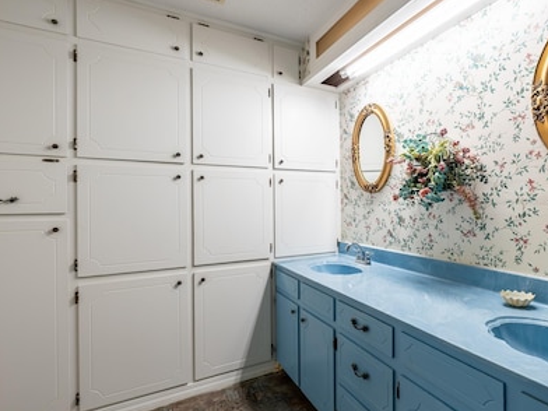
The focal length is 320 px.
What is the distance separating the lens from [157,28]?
2156 mm

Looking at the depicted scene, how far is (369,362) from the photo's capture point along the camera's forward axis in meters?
1.31

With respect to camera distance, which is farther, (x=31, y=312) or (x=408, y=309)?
(x=31, y=312)

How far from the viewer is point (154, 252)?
7.01 feet

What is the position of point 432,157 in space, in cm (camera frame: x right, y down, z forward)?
(83, -25, 151)

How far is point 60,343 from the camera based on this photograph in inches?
77.9

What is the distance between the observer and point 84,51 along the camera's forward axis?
79.6 inches

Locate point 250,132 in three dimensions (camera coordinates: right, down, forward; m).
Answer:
(-0.12, -0.52, 2.33)

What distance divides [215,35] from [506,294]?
2.29 meters

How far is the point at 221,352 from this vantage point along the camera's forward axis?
2.26m

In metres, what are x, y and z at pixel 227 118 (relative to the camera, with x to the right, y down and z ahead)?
(-0.28, -0.60, 2.28)

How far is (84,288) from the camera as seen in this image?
6.61 ft

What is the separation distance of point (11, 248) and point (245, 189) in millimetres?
1237

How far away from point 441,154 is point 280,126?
1251 millimetres

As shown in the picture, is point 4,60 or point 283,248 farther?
point 283,248

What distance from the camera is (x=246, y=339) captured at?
2.32m

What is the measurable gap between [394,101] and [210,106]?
122 cm

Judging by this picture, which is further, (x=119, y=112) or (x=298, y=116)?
(x=298, y=116)

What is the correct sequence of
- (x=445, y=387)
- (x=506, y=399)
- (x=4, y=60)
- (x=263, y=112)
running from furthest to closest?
(x=263, y=112) > (x=4, y=60) > (x=445, y=387) > (x=506, y=399)

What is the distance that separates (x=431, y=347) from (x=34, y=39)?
2.40 m

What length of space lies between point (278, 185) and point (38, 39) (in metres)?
1.53

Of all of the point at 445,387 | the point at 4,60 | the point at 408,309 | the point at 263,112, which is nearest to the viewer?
the point at 445,387

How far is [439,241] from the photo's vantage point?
5.37 ft
